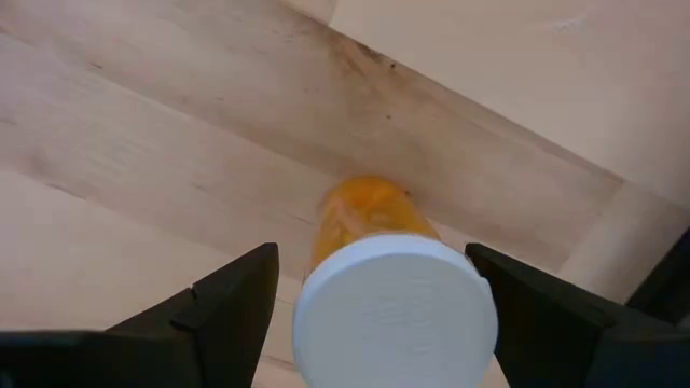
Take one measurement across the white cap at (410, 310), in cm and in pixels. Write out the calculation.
Actual size ≈ 4.3 cm
Opposite edges: (294, 310), (495, 310)
Apparent size = 495 − 294 = 201 px
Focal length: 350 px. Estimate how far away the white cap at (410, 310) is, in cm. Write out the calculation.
Distance from the camera = focal length × actual size ÷ apparent size = 350 × 4.3 ÷ 201 = 7.5 cm
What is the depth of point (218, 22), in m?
0.111
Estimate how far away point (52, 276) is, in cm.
13.9
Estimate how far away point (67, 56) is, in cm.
11.3
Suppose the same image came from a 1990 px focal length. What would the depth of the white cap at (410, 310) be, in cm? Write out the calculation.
Distance from the camera = focal length × actual size ÷ apparent size = 1990 × 4.3 ÷ 201 = 42.6 cm
